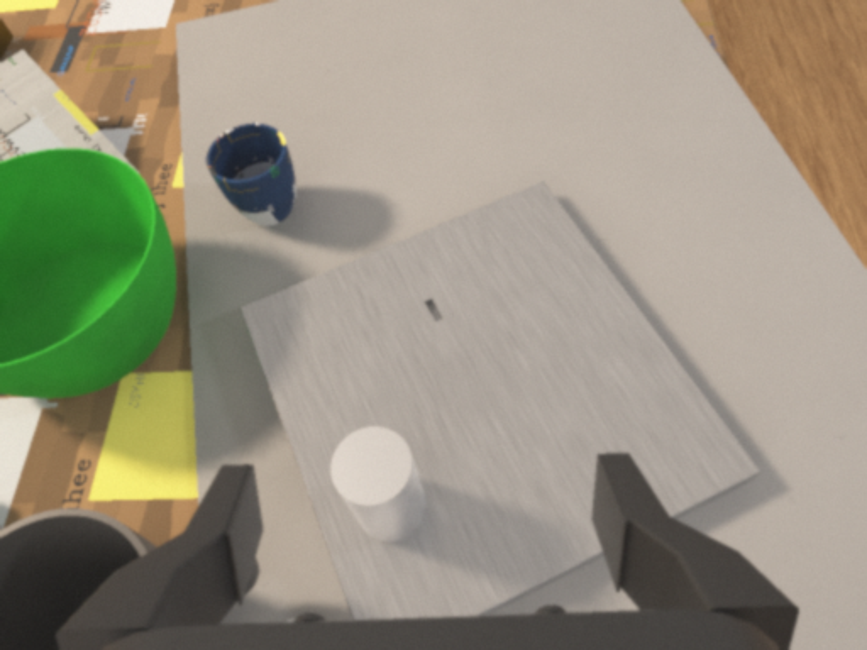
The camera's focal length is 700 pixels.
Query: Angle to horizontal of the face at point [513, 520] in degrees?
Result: 0 degrees
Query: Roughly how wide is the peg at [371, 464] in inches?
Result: 1.3 inches
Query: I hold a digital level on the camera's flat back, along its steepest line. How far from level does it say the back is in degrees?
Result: 32 degrees
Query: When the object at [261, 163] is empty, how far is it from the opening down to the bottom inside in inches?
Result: 1.8 inches
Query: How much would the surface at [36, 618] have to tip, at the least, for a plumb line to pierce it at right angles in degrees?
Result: 84 degrees
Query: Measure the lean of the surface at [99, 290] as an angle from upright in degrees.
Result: 90 degrees
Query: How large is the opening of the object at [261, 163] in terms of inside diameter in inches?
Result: 1.7 inches
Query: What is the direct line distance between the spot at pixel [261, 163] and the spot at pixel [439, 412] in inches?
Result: 8.1 inches
